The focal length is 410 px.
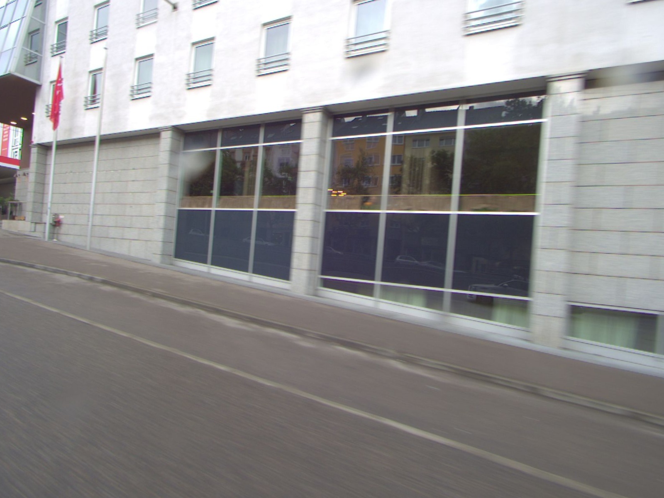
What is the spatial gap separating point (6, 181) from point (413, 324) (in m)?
58.3

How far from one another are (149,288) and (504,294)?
8570 mm

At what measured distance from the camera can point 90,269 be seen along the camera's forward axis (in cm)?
1167

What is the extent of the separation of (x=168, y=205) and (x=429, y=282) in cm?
992

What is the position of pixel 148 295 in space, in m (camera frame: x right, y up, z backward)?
(-4.37, -1.05, -9.48)

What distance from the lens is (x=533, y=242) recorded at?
9.82 meters

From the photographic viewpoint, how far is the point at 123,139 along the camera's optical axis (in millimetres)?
17076

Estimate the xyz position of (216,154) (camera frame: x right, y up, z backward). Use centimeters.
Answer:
(-482, 379, -1698)

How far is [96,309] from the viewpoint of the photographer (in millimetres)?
7472

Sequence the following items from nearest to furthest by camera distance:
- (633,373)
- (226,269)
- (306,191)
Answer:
1. (633,373)
2. (306,191)
3. (226,269)

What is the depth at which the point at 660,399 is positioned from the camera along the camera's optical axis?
586 centimetres

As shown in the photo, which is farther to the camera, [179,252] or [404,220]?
[179,252]

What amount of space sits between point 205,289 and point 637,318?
9.97 metres

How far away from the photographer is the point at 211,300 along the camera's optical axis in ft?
30.1

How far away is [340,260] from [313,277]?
3.16ft

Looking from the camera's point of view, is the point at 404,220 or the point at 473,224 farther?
the point at 404,220

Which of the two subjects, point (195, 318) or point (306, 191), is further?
point (306, 191)

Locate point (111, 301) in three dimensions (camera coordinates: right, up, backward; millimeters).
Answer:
(-4627, -1053, -8299)

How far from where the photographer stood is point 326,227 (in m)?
12.3

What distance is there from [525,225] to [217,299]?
7.41m

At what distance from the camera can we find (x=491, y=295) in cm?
1011

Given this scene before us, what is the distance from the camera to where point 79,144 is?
18.6 m

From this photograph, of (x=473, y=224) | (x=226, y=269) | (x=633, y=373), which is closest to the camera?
(x=633, y=373)
